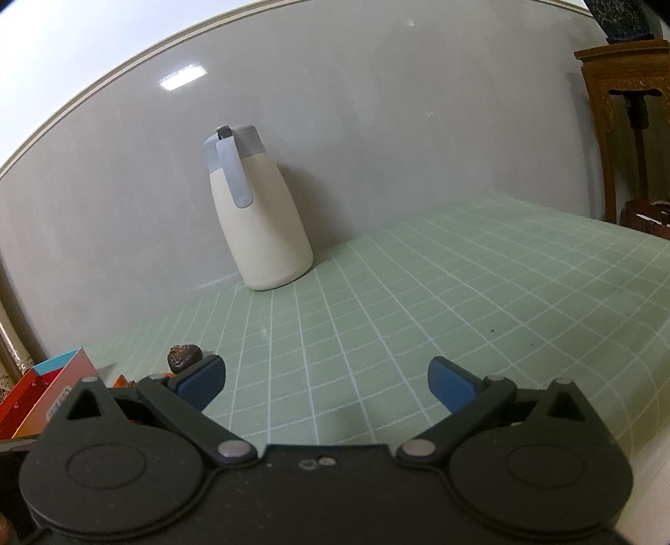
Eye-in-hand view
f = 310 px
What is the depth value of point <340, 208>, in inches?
24.2 inches
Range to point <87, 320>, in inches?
23.9 inches
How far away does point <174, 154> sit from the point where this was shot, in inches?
21.2 inches
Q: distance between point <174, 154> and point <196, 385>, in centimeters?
58.7 centimeters
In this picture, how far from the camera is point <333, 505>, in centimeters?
4.0 centimeters
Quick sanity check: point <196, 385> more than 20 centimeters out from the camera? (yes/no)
no
